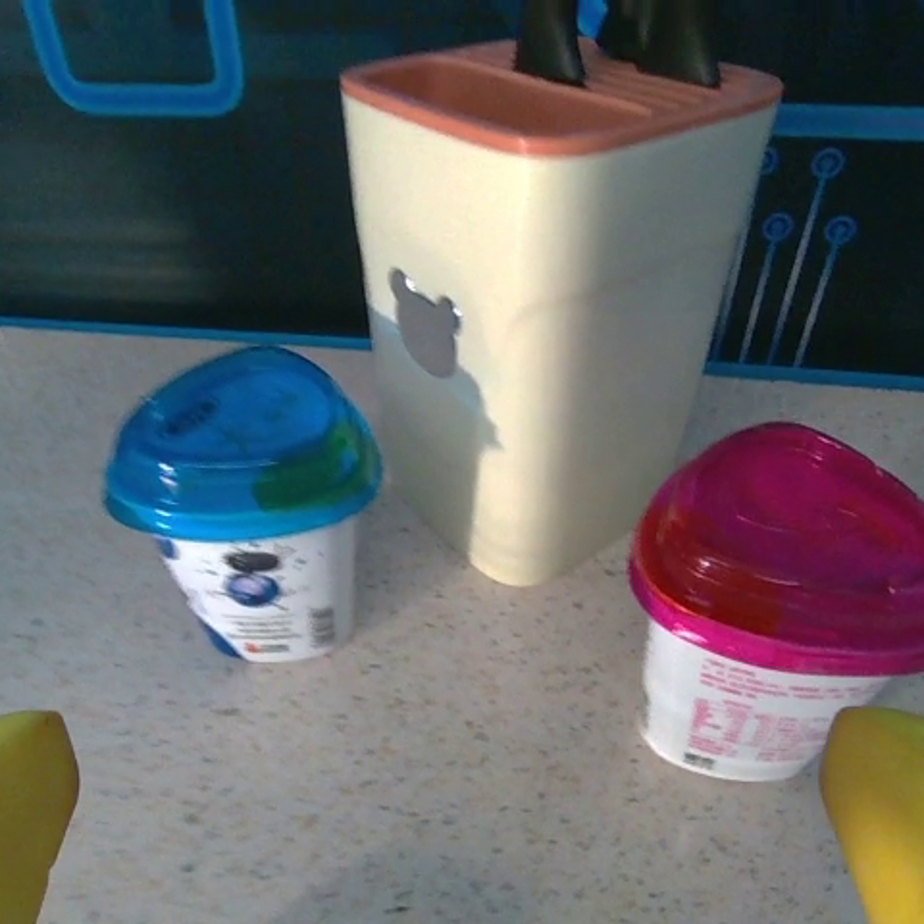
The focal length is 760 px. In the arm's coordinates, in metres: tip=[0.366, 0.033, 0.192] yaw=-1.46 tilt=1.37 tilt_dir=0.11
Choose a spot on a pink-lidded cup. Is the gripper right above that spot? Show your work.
Pink-lidded cup: pixel (799, 599)
Spot straight below the gripper: below the image
Error right in the image ≈ 0.098 m
Error up in the image ≈ 0.091 m
Image right, in the arm's axes = (cos(yaw), sin(yaw)) = (cos(-1.46), sin(-1.46)) = (0.111, -0.994)
Image up, in the arm's axes = (-sin(yaw), cos(yaw)) = (0.994, 0.111)
Move = error right × image right + error up × image up = 0.098 × (0.111, -0.994) + 0.091 × (0.994, 0.111) = (0.101, -0.087) m
New position = tip + move = (0.366, 0.033) + (0.101, -0.087) = (0.467, -0.054) m
Distance to move = √(0.101² + (-0.087)²) = 0.133 m
Lined up (within 0.02 m)? 0.133 ≥ 0.02, so no
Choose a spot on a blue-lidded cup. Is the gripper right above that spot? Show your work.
Blue-lidded cup: pixel (245, 501)
Spot straight below the gripper: below the image
Error right in the image ≈ -0.067 m
Error up in the image ≈ 0.138 m
Image right, in the arm's axes = (cos(yaw), sin(yaw)) = (cos(-1.46), sin(-1.46)) = (0.111, -0.994)
Image up, in the arm's axes = (-sin(yaw), cos(yaw)) = (0.994, 0.111)
Move = error right × image right + error up × image up = -0.067 × (0.111, -0.994) + 0.138 × (0.994, 0.111) = (0.130, 0.082) m
New position = tip + move = (0.366, 0.033) + (0.130, 0.082) = (0.496, 0.115) m
Distance to move = √(0.130² + 0.082²) = 0.154 m
Lined up (within 0.02 m)? 0.154 ≥ 0.02, so no
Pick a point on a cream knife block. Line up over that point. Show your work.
Cream knife block: pixel (559, 289)
Spot straight below the gripper: below the image
Error right in the image ≈ 0.039 m
Error up in the image ≈ 0.184 m
Image right, in the arm's axes = (cos(yaw), sin(yaw)) = (cos(-1.46), sin(-1.46)) = (0.111, -0.994)
Image up, in the arm's axes = (-sin(yaw), cos(yaw)) = (0.994, 0.111)
Move = error right × image right + error up × image up = 0.039 × (0.111, -0.994) + 0.184 × (0.994, 0.111) = (0.187, -0.018) m
New position = tip + move = (0.366, 0.033) + (0.187, -0.018) = (0.553, 0.015) m
Distance to move = √(0.187² + (-0.018)²) = 0.188 m
Lined up before the move (within 0.02 m)? 0.188 ≥ 0.02, so no
